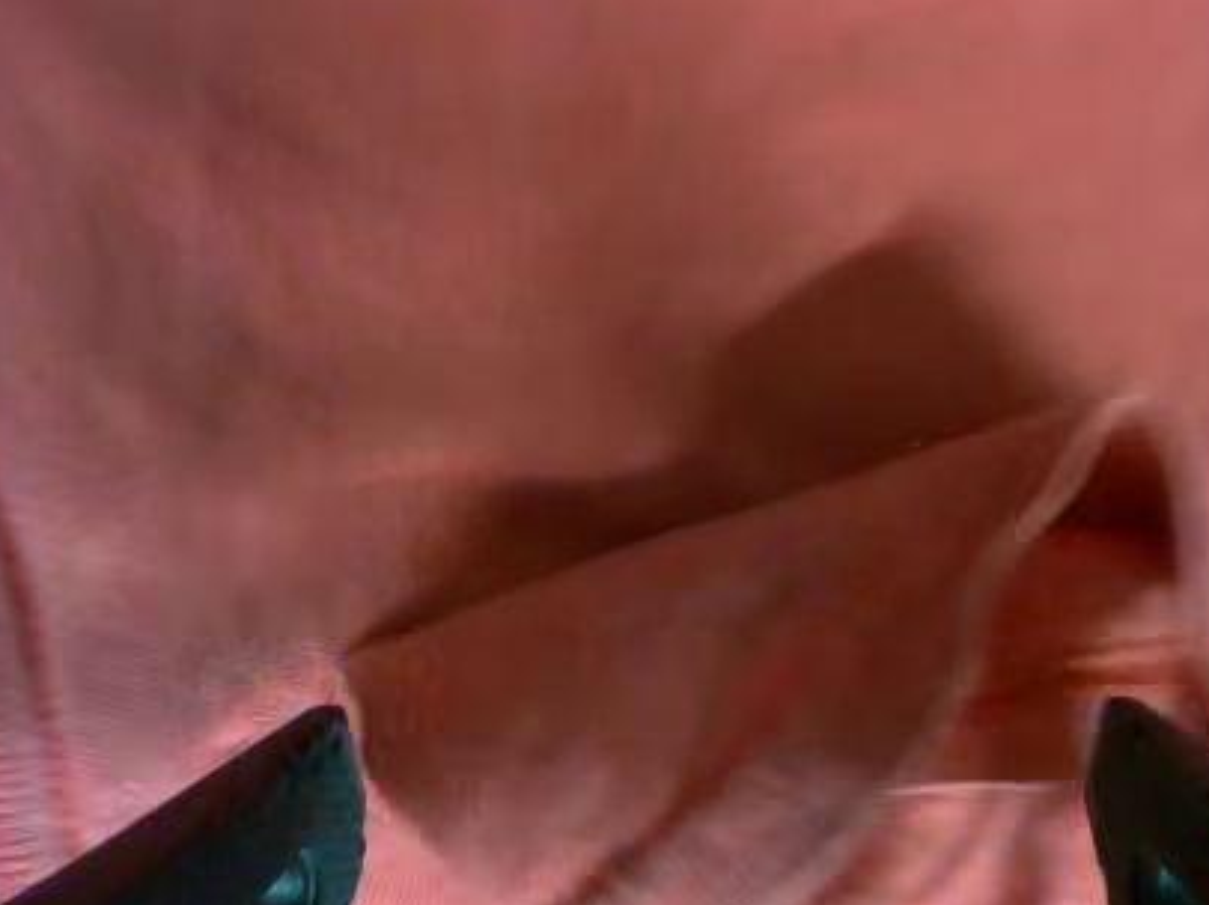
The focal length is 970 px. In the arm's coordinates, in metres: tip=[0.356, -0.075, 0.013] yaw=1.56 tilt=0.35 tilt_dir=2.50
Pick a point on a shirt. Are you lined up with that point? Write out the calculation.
Shirt: pixel (760, 623)
Going straight down, the gripper lands at: (686, 661)
Gap right in the picture ≈ 0.009 m
Gap up in the picture ≈ 0.004 m
Picture right, in the arm's axes = (cos(yaw), sin(yaw)) = (cos(1.56), sin(1.56)) = (0.011, 1.000)
Picture up, in the arm's axes = (-sin(yaw), cos(yaw)) = (-1.000, 0.011)
Move = gap right × picture right + gap up × picture up = 0.009 × (0.011, 1.000) + 0.004 × (-1.000, 0.011) = (-0.004, 0.009) m
Target = tip + move = (0.356, -0.075) + (-0.004, 0.009) = (0.352, -0.066) m
Distance to move = √((-0.004)² + 0.009²) = 0.010 m
Lined up (within 0.02 m)? 0.010 < 0.02, so yes
